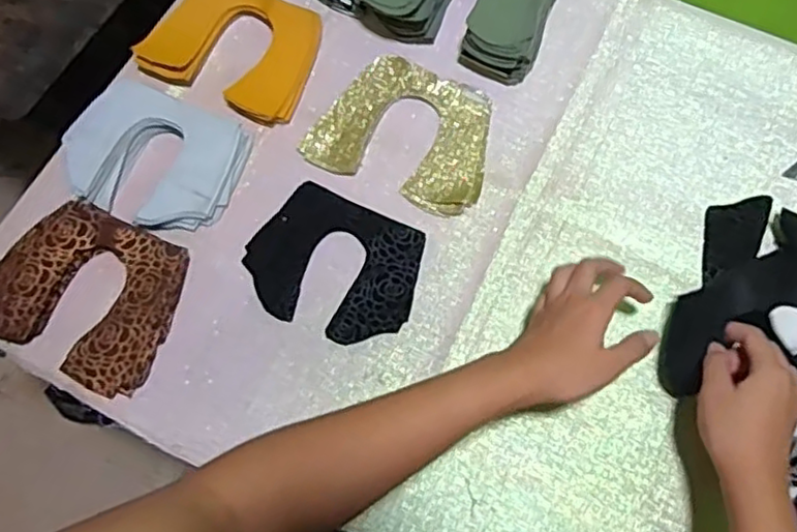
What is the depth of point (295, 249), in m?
0.603
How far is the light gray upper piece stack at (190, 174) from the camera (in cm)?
63.6
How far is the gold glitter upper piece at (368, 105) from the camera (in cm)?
65.3
